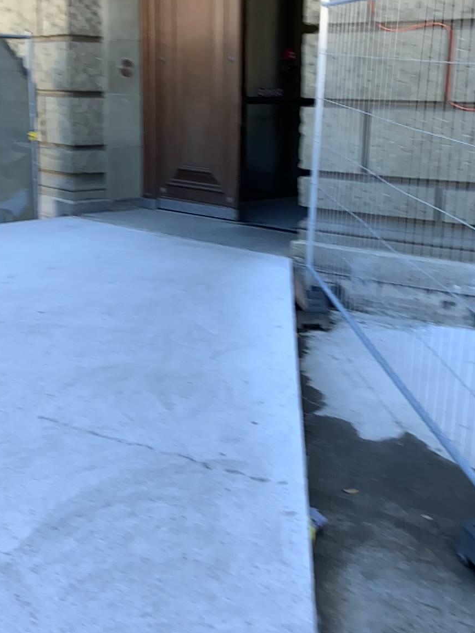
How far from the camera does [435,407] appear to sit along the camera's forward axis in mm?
4390

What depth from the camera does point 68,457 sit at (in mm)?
3475

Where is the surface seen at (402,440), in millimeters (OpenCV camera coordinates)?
(753, 565, 4037)

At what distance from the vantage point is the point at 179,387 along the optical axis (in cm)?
419

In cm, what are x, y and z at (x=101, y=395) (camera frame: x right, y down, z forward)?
(-62, 36, 407)

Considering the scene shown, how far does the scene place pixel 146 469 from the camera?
3.39m

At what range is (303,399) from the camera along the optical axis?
15.0ft

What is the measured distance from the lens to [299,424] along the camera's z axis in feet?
13.6

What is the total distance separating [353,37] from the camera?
4.62 meters

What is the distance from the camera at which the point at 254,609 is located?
8.49 feet

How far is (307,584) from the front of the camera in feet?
8.99

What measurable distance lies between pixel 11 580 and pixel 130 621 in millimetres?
415

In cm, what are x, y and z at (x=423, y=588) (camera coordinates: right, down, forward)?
(60, 87, 287)
